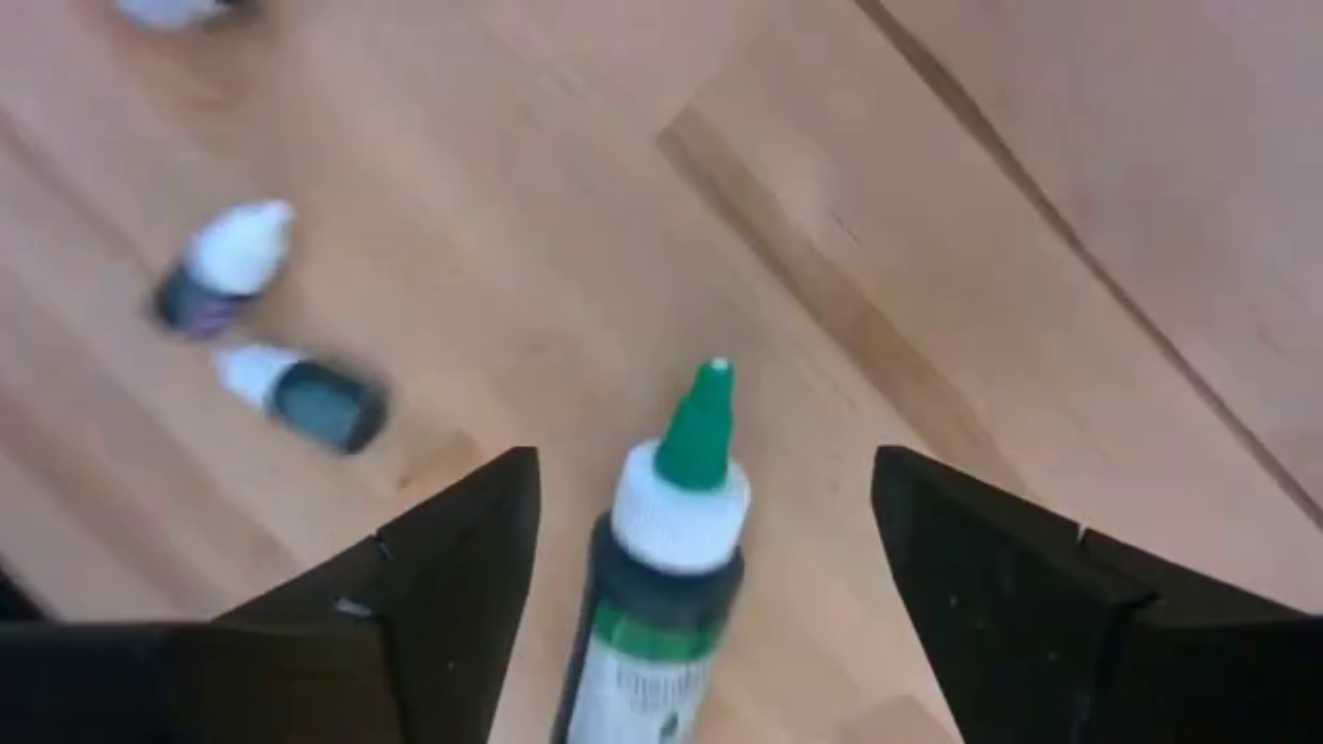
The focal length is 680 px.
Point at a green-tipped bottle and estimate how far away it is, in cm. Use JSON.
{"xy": [664, 561], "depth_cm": 13.1}
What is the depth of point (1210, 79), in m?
0.105
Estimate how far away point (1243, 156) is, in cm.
10.7
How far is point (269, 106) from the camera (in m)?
0.161
